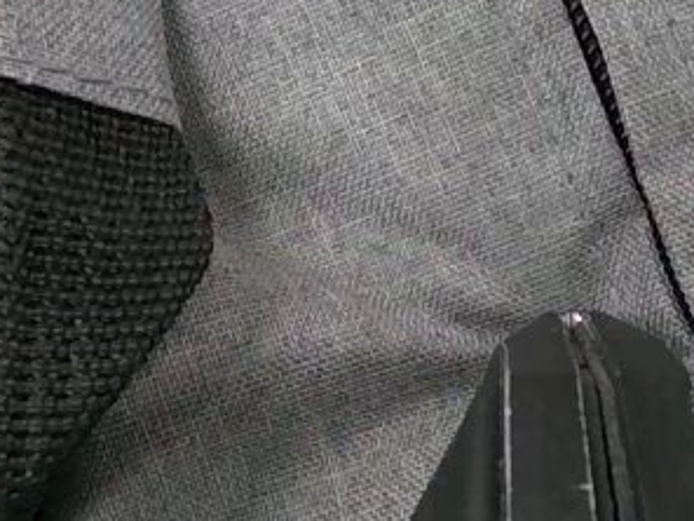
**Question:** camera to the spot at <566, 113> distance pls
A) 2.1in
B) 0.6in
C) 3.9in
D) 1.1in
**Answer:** C

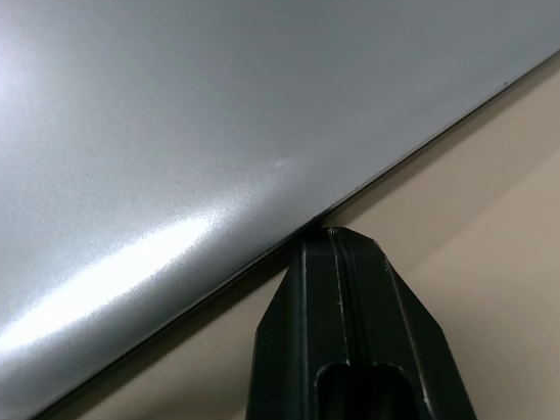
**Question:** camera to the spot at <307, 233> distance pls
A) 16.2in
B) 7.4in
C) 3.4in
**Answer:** C

